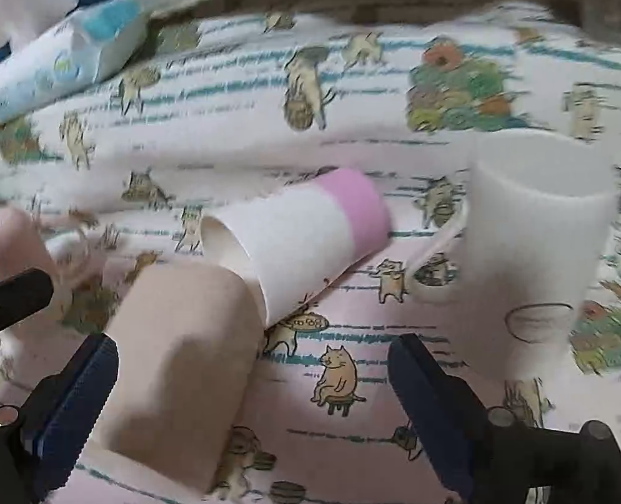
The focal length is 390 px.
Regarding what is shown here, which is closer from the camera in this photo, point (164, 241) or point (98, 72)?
point (98, 72)

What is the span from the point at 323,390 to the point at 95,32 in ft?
1.03

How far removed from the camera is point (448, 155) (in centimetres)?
24.6

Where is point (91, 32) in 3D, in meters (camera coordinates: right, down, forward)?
(-0.170, -0.176, 0.233)

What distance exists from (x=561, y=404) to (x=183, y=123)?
0.993 ft

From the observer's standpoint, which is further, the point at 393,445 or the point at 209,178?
the point at 209,178

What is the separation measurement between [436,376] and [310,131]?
0.19 metres

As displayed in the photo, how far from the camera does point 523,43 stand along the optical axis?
0.20 metres

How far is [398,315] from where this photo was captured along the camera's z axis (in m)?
0.24

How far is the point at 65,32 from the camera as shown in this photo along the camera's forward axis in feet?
0.72

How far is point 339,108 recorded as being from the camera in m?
0.23

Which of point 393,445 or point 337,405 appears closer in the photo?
point 393,445

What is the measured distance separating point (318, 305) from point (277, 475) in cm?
11.6

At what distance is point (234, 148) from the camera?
10.22 inches

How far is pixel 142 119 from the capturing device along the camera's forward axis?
0.835ft

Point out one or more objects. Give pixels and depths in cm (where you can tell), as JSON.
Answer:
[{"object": "beige cup", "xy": [178, 360]}, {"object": "white mug", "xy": [534, 241], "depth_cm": 13.7}]

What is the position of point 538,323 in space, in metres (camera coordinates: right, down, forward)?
(0.110, 0.035, 0.158)

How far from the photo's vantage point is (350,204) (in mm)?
238
